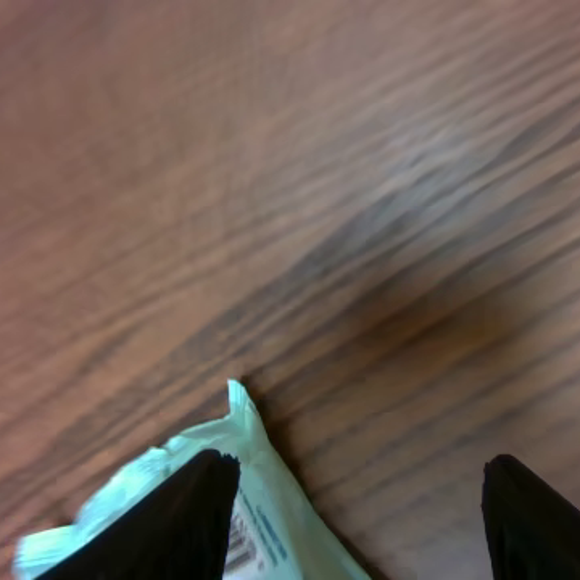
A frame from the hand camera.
gripper advance needed to reach the teal packet ... 2.5 centimeters.
finger alignment to the teal packet ... Left: 2.0 centimeters / down: 4.8 centimeters.
